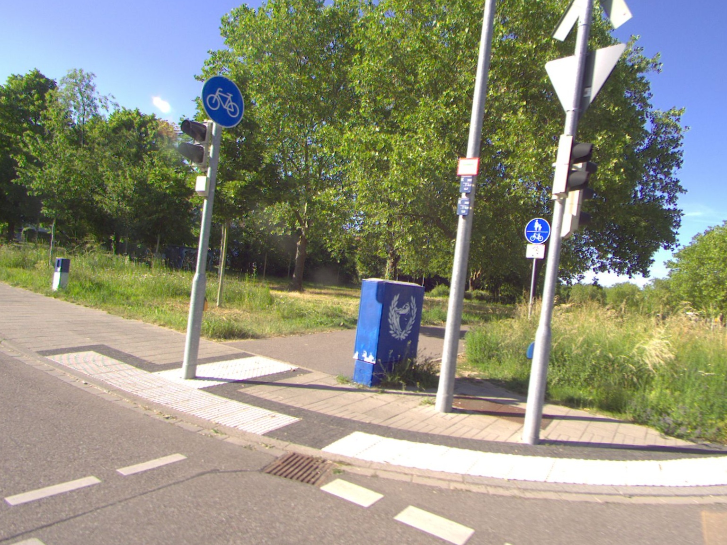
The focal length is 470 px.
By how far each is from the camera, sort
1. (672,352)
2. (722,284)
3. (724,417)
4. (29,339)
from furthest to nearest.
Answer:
(722,284), (672,352), (29,339), (724,417)

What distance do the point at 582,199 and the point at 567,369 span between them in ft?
11.3

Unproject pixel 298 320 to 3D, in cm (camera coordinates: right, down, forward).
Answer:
(-151, 109, 1097)

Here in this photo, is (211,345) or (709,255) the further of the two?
(709,255)

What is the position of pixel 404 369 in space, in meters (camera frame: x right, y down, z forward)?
(0.58, 1.32, 6.54)

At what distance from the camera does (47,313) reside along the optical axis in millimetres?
9481

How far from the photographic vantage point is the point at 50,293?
40.3 ft

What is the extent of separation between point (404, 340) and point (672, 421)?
3.46m

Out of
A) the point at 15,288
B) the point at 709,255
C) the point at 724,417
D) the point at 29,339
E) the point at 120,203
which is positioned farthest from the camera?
the point at 709,255

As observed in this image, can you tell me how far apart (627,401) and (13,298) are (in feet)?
41.4

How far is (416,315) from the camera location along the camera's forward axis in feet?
22.9

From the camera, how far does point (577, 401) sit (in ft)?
21.1

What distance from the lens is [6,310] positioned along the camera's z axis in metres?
9.43

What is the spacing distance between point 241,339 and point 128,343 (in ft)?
6.28

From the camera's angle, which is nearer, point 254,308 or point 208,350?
point 208,350

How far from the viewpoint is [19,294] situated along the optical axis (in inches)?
468

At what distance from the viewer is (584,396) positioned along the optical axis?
21.4 feet

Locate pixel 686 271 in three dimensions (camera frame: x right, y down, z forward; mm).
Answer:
(35397, -57, 50016)

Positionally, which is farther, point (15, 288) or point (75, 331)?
point (15, 288)

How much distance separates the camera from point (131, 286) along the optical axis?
14.2 metres

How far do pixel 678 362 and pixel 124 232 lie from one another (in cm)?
3495

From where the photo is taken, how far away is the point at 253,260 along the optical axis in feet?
138

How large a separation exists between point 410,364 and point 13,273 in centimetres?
1584
